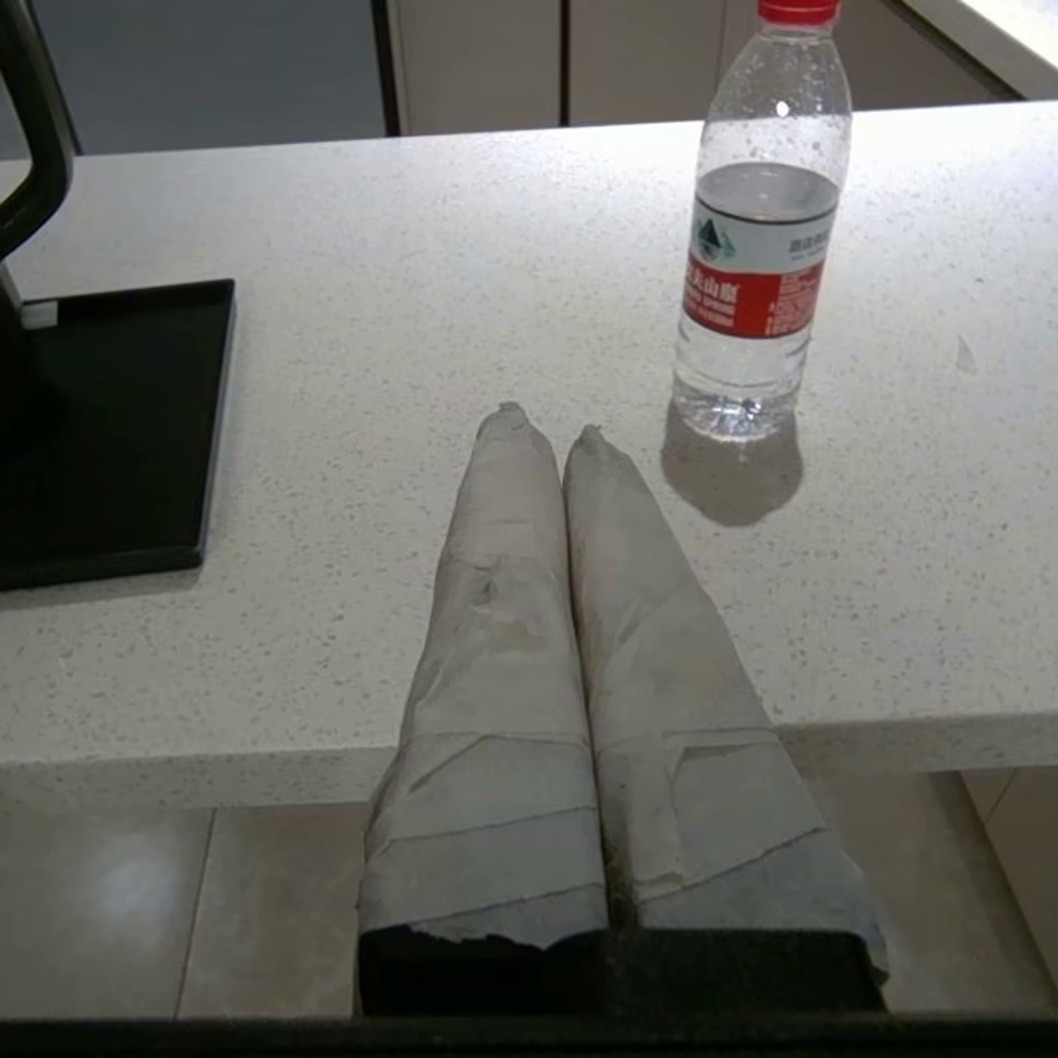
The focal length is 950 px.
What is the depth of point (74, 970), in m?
1.061
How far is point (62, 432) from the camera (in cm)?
49.7
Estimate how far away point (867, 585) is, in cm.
39.5
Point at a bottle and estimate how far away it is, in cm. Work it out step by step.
Pixel: (760, 252)
Edge pixels: (691, 220), (831, 237)
Apparent size = sqrt((831 - 691)^2 + (237 - 220)^2) = 141 px
Actual size: about 5.9 cm
Distance from the camera = focal length * actual size / apparent size = 950 * 5.9 / 141 = 39.8 cm
